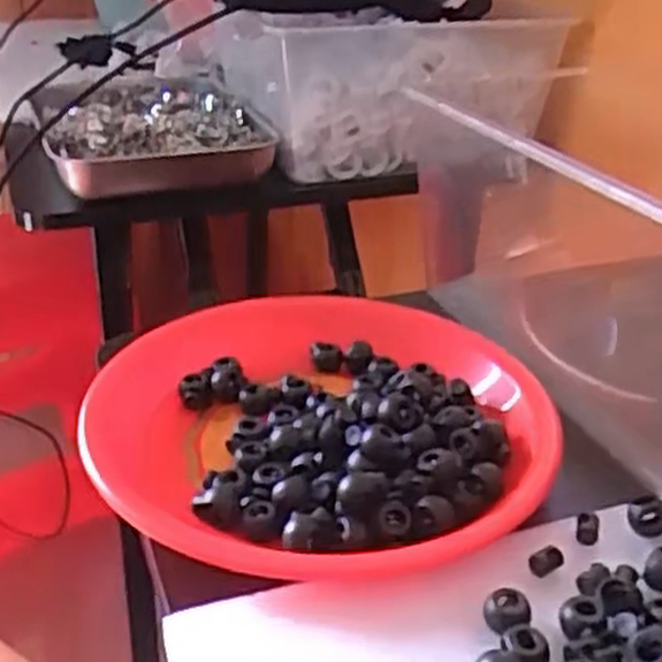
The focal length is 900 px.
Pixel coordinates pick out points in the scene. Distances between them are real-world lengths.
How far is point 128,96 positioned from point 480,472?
0.640 meters

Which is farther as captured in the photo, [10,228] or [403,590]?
[10,228]

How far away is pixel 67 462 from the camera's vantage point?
3.937ft

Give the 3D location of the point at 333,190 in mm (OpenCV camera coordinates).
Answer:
(2, -128, 811)

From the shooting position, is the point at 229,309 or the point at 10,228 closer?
the point at 229,309

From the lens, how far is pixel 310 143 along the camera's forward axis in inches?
31.17

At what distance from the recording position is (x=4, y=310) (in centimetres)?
132.2

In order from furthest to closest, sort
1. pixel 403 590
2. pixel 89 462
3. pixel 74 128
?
pixel 74 128 > pixel 89 462 > pixel 403 590

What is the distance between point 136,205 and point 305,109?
0.170 metres

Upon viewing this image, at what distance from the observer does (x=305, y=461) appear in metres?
0.420

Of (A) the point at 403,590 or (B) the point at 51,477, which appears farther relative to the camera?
(B) the point at 51,477

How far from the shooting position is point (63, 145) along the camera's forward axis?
74.9 centimetres

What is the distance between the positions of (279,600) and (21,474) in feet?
3.088

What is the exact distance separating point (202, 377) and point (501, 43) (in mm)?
484

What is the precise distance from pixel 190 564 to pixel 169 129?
1.566ft

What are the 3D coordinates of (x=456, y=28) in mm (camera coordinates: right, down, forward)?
(109, -264, 771)

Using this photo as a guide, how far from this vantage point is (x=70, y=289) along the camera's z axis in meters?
1.291

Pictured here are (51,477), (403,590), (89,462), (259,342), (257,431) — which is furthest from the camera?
(51,477)

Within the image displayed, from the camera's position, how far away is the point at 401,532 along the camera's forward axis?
1.249 ft

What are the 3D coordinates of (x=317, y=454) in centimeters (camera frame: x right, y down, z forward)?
(-0.6, 5.7, 42.0)

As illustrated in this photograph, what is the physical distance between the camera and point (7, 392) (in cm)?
144.8

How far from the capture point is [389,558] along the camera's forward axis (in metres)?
0.367
